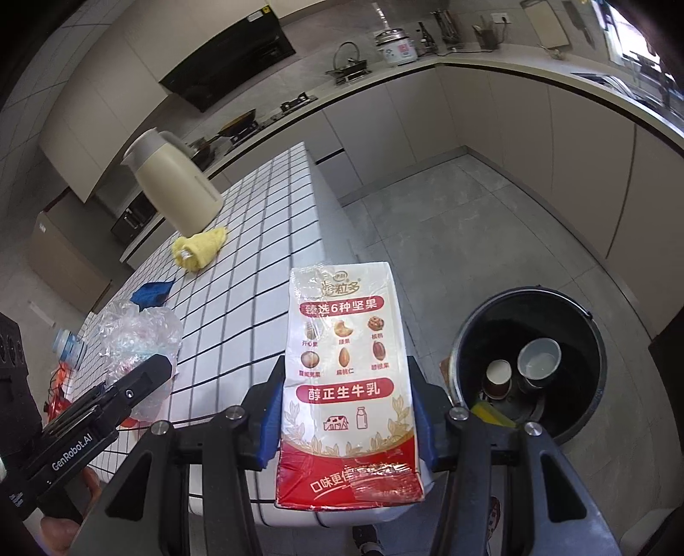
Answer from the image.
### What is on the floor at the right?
It is a round black bin with a few discarded items inside.

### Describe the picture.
A robot gripper holds a red-and-white package with Chinese text in a kitchen, beside a white grid-patterned table and a black bin on the gray tiled floor.

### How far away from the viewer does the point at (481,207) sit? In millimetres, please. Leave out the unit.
1328

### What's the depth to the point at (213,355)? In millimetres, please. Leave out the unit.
243

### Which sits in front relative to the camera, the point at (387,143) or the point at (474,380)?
point at (474,380)

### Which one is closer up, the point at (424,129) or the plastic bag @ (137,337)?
plastic bag @ (137,337)

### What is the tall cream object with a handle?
A jug or thermal pitcher

